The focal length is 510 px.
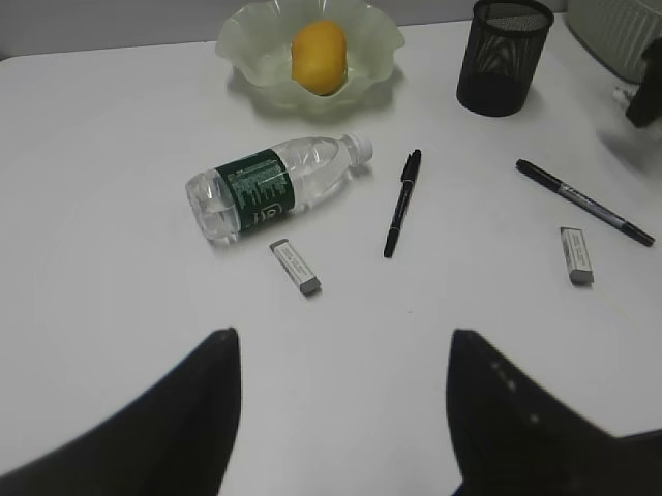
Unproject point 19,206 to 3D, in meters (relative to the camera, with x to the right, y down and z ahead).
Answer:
(-0.289, -0.021, 0.476)

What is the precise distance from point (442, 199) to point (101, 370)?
32.3 centimetres

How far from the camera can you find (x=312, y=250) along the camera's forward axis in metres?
0.444

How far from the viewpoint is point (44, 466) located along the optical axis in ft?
0.219

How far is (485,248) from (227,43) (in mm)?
366

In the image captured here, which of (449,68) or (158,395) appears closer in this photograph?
(158,395)

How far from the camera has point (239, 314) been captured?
1.313 ft

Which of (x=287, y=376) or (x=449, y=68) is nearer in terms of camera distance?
(x=287, y=376)

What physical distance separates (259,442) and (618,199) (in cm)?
39.3

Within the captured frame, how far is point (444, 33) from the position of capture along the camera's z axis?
0.701 meters

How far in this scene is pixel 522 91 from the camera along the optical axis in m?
0.559

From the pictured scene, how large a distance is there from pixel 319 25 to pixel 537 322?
1.295ft

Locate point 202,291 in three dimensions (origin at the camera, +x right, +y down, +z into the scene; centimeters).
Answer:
(-10.5, 5.1, 41.4)

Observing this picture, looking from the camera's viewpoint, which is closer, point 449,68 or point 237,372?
point 237,372

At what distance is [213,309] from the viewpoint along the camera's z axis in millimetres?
403

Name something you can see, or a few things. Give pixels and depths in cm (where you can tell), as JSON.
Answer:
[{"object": "clear water bottle", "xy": [273, 185]}, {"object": "pale green wavy-rimmed plate", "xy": [259, 47], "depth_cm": 62.3}, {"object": "yellow-orange mango", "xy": [318, 58], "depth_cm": 55.3}]

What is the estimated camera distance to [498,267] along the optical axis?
0.435m

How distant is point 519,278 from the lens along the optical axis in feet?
1.400
